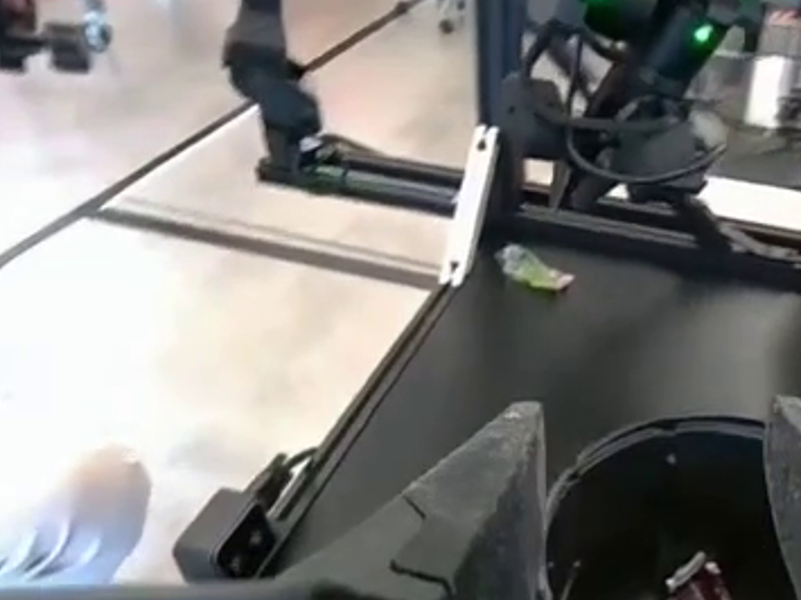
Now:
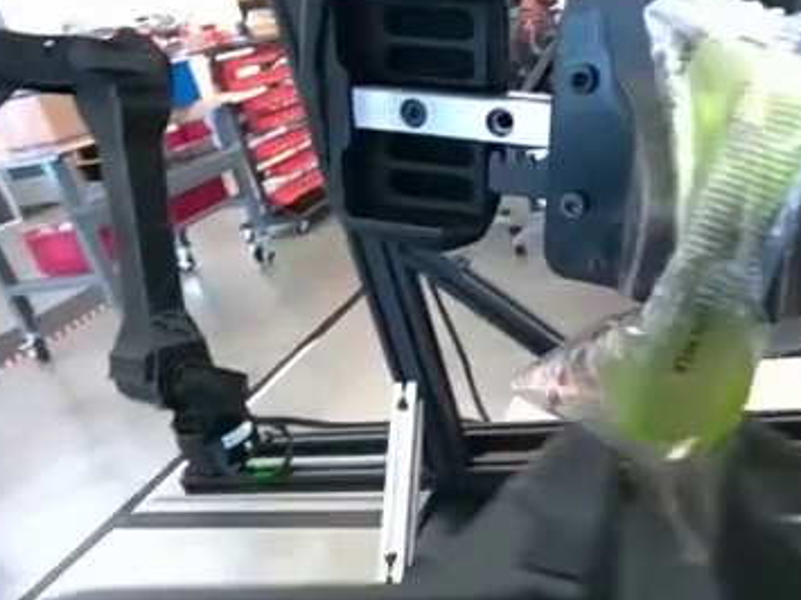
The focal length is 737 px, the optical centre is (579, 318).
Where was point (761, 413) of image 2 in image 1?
[762, 226]
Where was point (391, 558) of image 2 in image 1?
[454, 265]
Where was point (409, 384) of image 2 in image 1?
[491, 129]
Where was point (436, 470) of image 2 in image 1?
[493, 208]
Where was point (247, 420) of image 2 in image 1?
[319, 130]
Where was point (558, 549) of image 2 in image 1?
on the gripper
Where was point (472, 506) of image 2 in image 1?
[510, 241]
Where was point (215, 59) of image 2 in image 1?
out of view
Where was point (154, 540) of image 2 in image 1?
[124, 236]
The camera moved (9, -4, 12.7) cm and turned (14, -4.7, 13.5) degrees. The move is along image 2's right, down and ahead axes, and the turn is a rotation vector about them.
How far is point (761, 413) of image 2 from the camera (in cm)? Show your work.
Match in image 1: (762, 226)
Lens distortion: small
Without the rotation = (762, 226) rotated by (-14, 4.7, -13.5) degrees = (820, 357)
Parallax in x = 820 - 761 = 59 px
Pixels from centre = 820 - 579 = 241 px
Depth = (focal length × move right - pixels from centre × move ahead) / parallax = (737 × 9 - 241 × 12.7) / 59 = (6633 - 3060.7) / 59 = 3572.3 / 59 = 60.5 cm
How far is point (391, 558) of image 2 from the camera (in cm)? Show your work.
Match in image 1: (454, 265)
Lens distortion: small
Without the rotation = (454, 265) rotated by (-14, 4.7, -13.5) degrees = (526, 468)
Parallax in x = 526 - 391 = 135 px
Pixels from centre = 526 - 579 = -53 px
Depth = (focal length × move right - pixels from centre × move ahead) / parallax = (737 × 9 - (-53) × 12.7) / 135 = (6633 - (-673.1)) / 135 = 7306.1 / 135 = 54.1 cm
